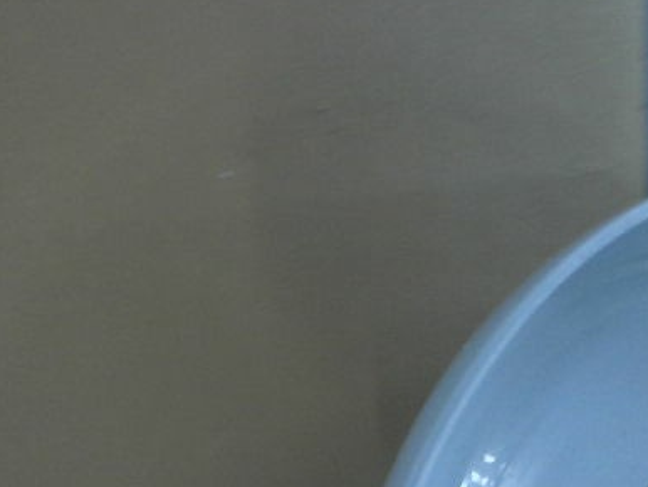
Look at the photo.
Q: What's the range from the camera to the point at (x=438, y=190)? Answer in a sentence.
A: The point at (x=438, y=190) appears at a camera distance of 25.1 centimeters.
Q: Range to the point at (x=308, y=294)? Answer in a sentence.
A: From where the picture was taken, the point at (x=308, y=294) is about 23.3 centimeters away.
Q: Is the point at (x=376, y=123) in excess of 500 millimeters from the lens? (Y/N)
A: N
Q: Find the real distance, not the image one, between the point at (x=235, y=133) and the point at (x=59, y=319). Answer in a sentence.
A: The distance separating the point at (x=235, y=133) and the point at (x=59, y=319) is roughly 7.0 centimeters.
